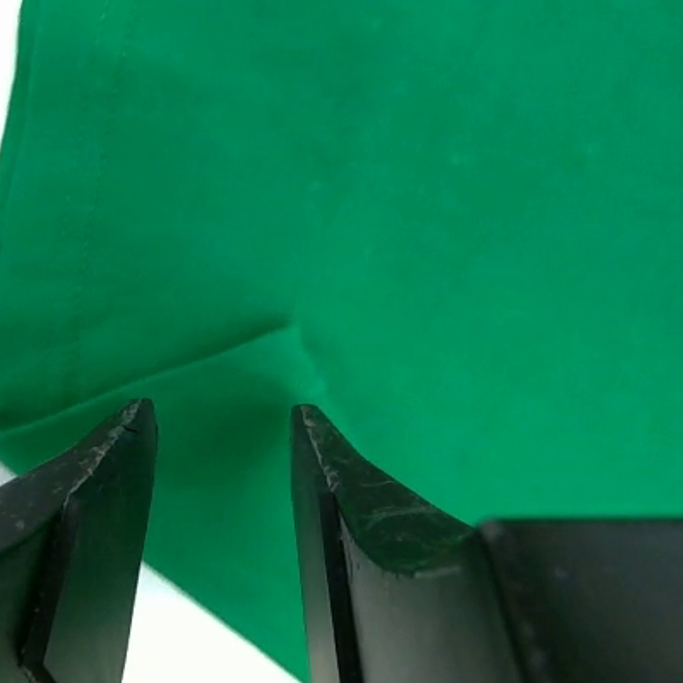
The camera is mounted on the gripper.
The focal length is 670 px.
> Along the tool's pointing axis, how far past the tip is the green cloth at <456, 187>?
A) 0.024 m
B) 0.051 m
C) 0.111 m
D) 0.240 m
B
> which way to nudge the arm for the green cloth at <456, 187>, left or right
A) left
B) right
B
